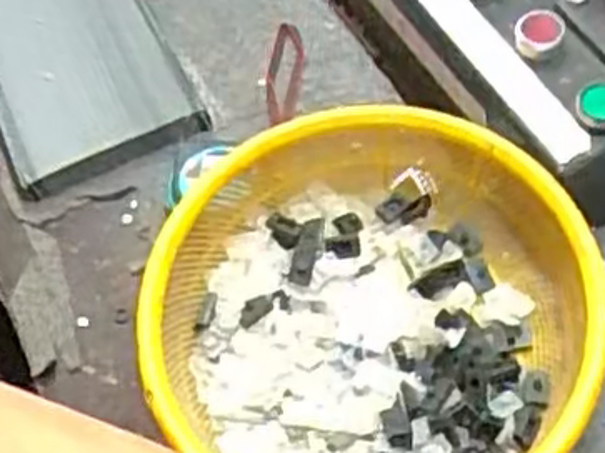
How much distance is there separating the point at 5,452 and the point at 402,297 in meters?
0.257

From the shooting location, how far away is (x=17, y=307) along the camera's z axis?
0.642m

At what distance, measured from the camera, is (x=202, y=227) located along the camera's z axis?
1.943 feet

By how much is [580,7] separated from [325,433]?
27.8 cm

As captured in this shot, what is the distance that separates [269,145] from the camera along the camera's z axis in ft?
1.833

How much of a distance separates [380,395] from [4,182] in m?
0.302

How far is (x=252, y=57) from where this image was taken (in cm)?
71.7

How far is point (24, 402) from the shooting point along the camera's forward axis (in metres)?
0.396

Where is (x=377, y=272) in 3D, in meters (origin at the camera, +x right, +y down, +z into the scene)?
(0.042, 0.026, 0.579)

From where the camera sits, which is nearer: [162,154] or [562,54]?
[562,54]

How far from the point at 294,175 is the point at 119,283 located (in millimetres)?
132

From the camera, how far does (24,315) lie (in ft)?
2.084

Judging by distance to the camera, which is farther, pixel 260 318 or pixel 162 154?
pixel 162 154

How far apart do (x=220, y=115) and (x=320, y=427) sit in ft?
0.788

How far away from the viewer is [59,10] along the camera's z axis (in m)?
0.819

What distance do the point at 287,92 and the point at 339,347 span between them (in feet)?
0.694

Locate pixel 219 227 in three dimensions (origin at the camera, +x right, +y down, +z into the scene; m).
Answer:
(-0.046, 0.001, 0.593)

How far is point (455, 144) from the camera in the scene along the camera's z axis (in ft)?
1.840

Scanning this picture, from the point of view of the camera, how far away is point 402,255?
1.915 feet

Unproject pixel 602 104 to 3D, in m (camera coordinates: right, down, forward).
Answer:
(0.160, -0.065, 0.548)

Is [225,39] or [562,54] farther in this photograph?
[225,39]
